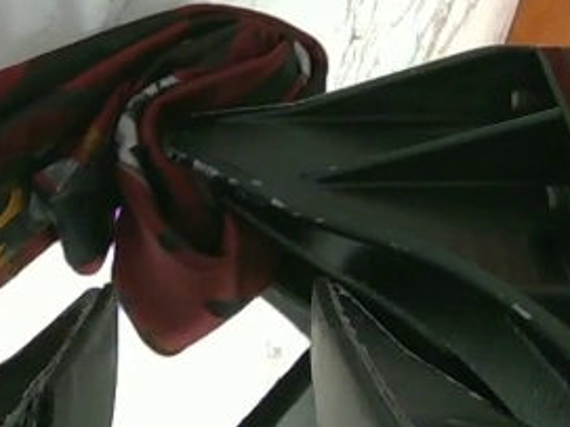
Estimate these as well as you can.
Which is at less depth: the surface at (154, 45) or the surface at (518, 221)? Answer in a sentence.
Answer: The surface at (518, 221) is nearer the lens.
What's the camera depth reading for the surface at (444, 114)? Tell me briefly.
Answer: Somewhere near 17.4 cm.
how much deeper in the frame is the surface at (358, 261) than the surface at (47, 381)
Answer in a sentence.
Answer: It's 4.9 cm farther away.
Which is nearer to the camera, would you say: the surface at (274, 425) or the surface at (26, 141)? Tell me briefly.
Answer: The surface at (26, 141), it seems.
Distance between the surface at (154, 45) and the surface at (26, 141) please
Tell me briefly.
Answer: roughly 3.9 cm
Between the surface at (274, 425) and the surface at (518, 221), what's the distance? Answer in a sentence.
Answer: I get 29.9 cm.
